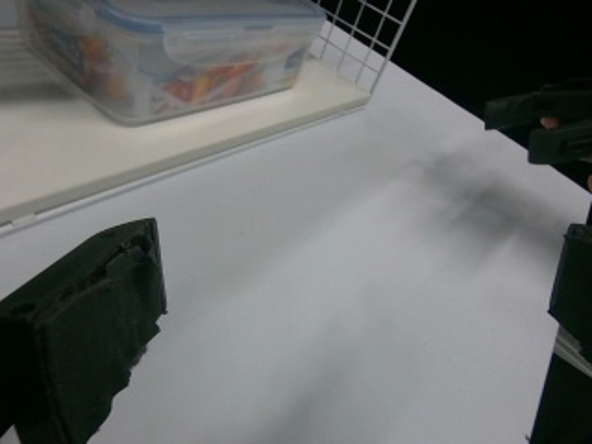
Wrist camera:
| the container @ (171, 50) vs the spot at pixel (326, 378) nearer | spot at pixel (326, 378) |
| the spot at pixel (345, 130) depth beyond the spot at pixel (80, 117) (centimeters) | 13 |
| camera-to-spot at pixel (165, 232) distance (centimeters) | 22 |
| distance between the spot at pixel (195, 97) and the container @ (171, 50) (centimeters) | 5 |
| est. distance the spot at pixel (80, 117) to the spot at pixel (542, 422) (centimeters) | 33 |
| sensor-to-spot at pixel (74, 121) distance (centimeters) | 24 |
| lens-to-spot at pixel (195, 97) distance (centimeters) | 27 |
